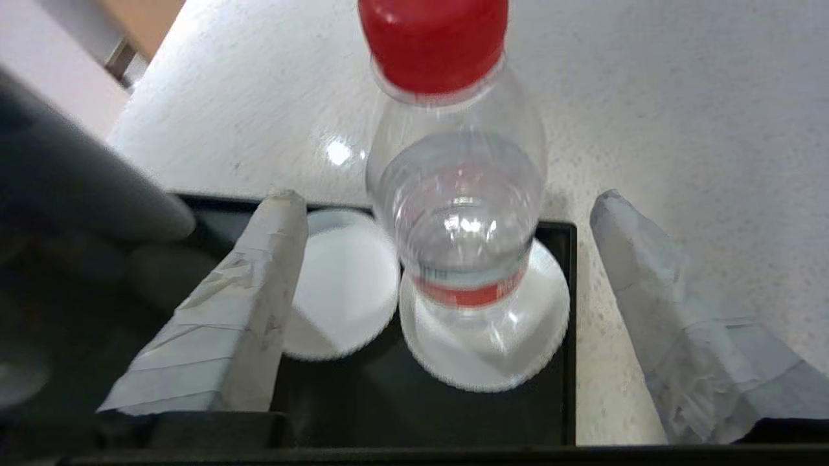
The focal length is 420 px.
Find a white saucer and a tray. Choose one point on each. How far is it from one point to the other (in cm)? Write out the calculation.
White saucer: at (484, 351), depth ≈ 24.0 cm
Tray: at (364, 402), depth ≈ 24.8 cm
Gap in the image plane ≈ 7.8 cm
Depth gap = 24.8 - 24.0 = 0.8 cm
Distance = √(gap in the image plane² + depth gap²) = √(7.8² + 0.8²) = 7.8 cm
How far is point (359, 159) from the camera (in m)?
0.326
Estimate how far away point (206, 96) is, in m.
0.375
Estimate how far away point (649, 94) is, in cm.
31.3
